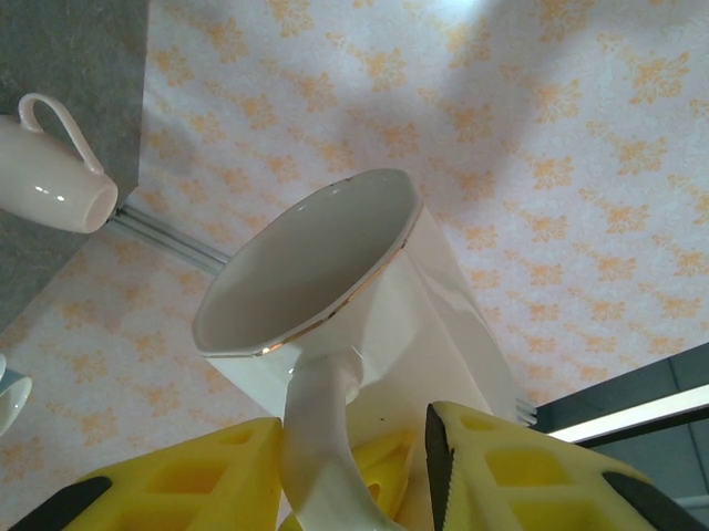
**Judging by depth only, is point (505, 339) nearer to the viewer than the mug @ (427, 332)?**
nope

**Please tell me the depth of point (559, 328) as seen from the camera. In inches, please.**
It's roughly 29.7 in from the lens.

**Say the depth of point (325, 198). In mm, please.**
Approximately 170 mm.

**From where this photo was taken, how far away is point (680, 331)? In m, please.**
About 0.686 m from the camera.

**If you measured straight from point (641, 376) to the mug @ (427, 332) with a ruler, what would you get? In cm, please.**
Best guess: 348.1 cm.

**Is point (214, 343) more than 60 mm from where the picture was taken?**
yep

